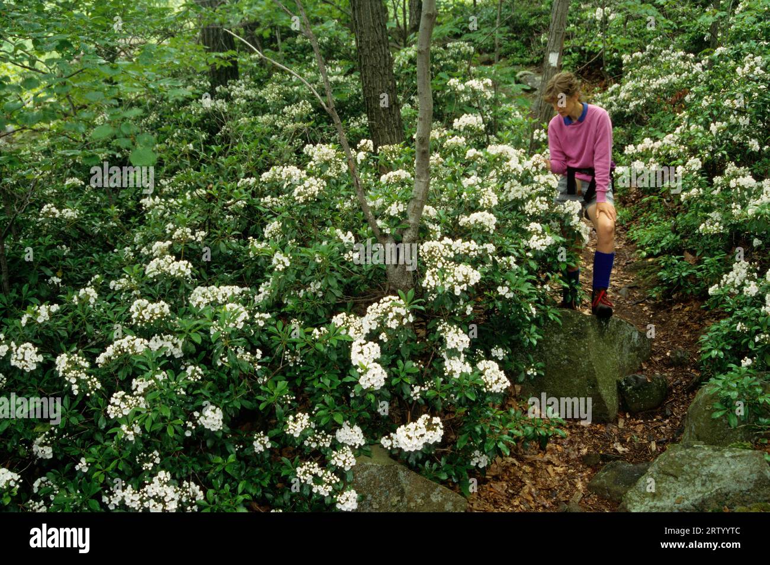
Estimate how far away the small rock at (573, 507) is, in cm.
385.5
